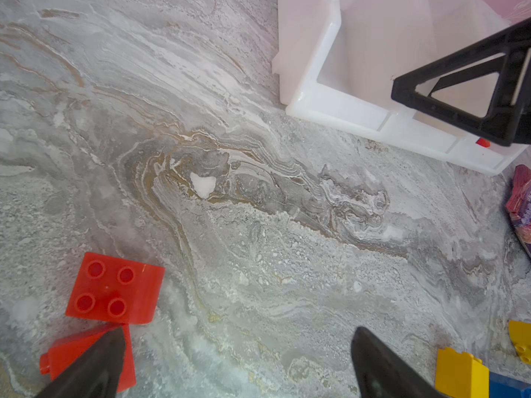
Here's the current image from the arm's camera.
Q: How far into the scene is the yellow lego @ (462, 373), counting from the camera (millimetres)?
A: 257
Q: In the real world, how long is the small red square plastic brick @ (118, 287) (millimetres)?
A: 47
